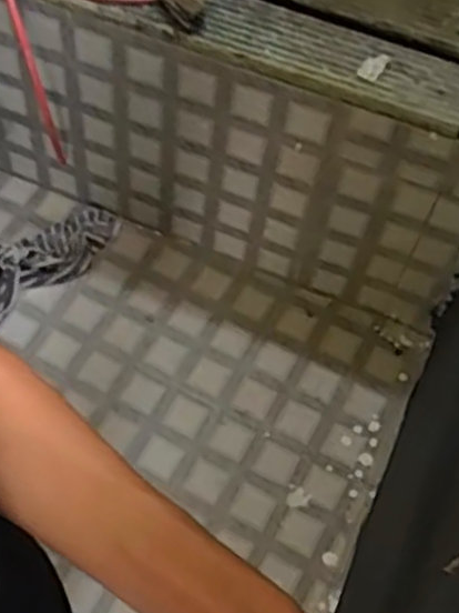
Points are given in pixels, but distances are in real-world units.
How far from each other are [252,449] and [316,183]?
1.688ft

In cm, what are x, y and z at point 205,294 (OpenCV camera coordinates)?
(-5.2, -2.3, 175.4)

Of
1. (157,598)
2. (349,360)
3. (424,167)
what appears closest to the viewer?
(157,598)

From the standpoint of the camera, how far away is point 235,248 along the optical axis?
1750 mm

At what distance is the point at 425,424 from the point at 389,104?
1.642ft

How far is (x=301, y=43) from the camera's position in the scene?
4.488 feet

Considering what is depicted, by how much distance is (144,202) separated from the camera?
5.755ft

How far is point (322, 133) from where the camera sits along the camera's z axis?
4.618 feet

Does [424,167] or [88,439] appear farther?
[424,167]

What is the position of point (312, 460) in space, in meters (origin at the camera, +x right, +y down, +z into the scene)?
(0.159, 0.298, 1.569)

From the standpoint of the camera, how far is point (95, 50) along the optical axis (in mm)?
1438

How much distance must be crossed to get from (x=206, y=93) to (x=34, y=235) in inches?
20.23

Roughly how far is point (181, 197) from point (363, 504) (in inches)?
27.95

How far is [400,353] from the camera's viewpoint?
1.715 metres

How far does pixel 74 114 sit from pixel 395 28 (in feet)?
1.984

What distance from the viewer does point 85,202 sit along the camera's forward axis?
1.807m

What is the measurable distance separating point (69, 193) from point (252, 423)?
0.658 metres

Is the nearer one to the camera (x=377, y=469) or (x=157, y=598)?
(x=157, y=598)

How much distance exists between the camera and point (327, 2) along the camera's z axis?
4.747 ft

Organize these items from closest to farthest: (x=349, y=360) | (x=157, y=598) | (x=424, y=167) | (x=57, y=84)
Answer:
1. (x=157, y=598)
2. (x=424, y=167)
3. (x=57, y=84)
4. (x=349, y=360)

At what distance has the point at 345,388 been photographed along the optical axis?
166.6cm

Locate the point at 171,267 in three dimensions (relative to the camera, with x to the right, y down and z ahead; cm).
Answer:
(-12.8, -8.4, 177.8)

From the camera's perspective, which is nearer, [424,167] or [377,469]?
[424,167]
